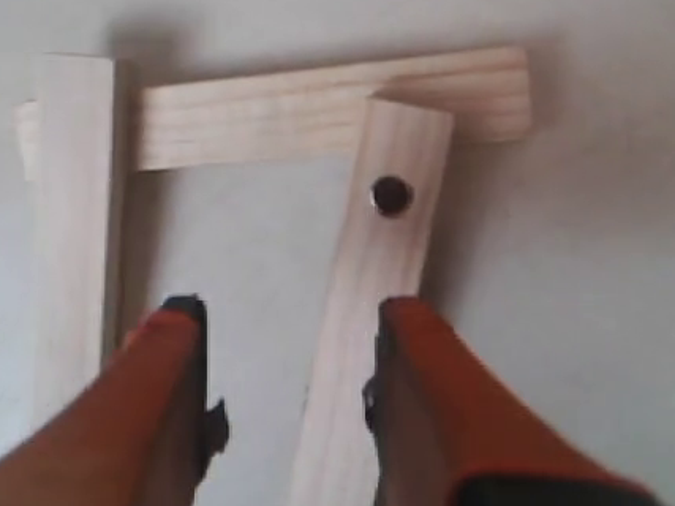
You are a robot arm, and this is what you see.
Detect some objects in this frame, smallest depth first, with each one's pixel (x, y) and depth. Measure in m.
wooden strip: [307, 113]; 0.154 m
wooden strip: [82, 136]; 0.162 m

